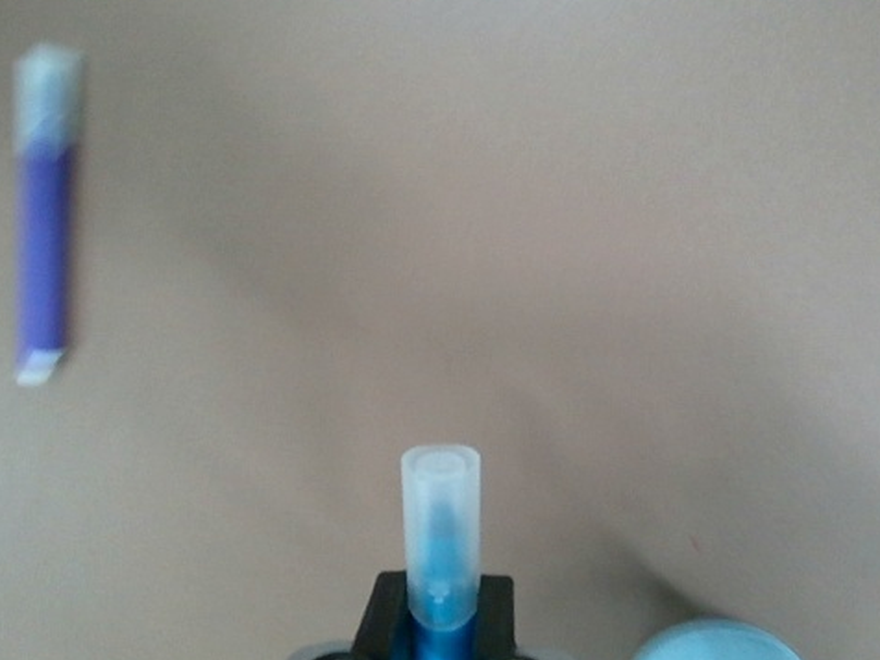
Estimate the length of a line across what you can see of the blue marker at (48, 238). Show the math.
Real size ≈ 14.2 cm
Edge pixels: (48, 45), (48, 376)
Size in pixels = 376 − 45 = 331 px
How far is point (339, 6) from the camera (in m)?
0.257
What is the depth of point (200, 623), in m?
0.356
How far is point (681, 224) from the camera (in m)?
0.261
